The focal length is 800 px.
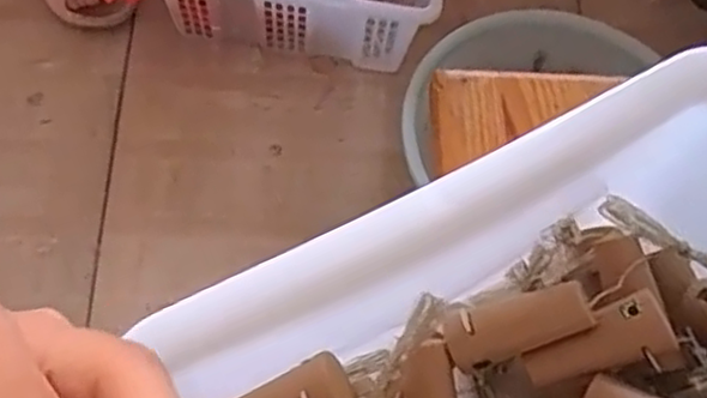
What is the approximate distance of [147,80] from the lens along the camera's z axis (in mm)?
969

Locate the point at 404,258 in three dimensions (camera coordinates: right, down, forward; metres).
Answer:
(0.015, 0.018, 0.255)

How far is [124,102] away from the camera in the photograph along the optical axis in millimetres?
962

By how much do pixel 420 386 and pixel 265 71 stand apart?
74.4cm

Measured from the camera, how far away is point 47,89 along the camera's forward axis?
0.964m

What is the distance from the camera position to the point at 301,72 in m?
1.001

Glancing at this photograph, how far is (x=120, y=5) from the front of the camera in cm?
98.0

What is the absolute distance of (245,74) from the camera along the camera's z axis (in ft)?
3.261

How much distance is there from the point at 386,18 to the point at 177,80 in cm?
27.9

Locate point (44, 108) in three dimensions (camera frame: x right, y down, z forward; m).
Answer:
(-0.385, -0.112, 0.954)

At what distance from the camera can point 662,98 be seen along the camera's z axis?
28.2 centimetres

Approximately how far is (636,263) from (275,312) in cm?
14.3

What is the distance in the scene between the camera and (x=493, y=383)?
332 mm

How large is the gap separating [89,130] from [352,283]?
0.786 meters

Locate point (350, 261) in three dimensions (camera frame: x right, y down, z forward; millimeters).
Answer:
(-2, 18, 246)

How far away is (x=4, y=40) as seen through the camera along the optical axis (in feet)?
3.160

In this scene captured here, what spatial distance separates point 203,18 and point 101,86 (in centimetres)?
15.3
